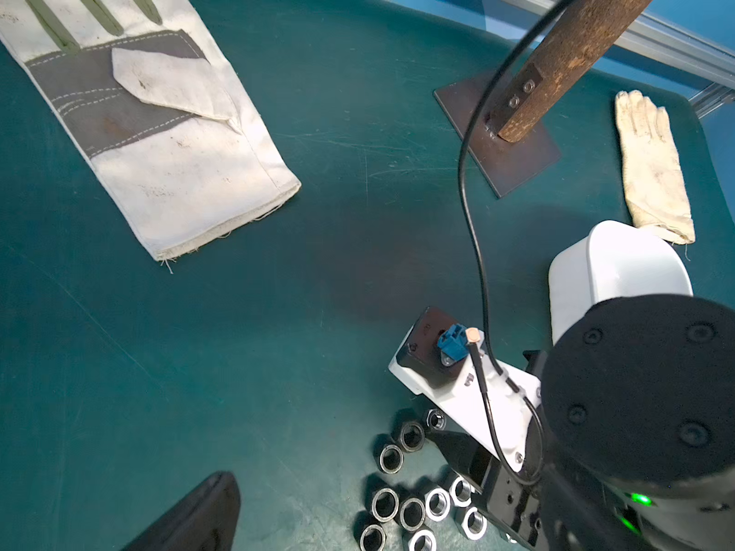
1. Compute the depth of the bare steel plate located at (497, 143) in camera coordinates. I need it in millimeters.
368
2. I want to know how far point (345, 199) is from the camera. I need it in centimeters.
29.0
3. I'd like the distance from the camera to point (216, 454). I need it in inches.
8.4
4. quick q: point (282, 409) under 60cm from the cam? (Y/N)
Y.
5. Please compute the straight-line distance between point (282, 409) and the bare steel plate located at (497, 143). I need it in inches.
14.0
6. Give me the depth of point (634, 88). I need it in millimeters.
508
